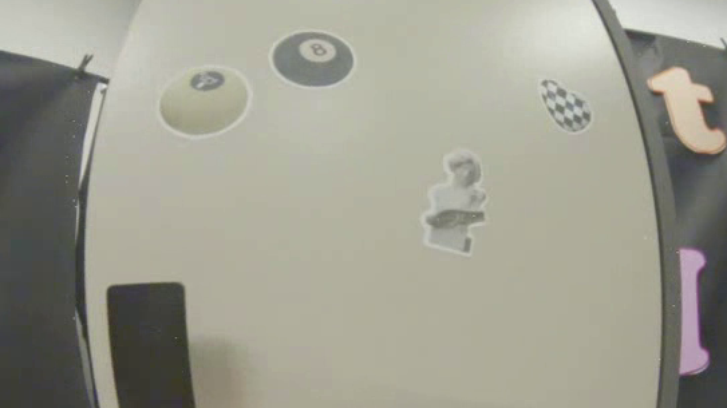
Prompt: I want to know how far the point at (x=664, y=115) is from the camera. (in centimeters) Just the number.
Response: 74.8

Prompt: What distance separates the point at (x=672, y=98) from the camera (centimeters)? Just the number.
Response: 75.0

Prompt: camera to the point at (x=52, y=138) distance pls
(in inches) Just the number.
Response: 35.8

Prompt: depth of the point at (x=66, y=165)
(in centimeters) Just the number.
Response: 93.8

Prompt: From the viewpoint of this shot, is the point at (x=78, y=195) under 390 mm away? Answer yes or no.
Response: no

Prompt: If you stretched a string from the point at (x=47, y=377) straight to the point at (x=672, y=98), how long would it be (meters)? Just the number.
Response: 1.570

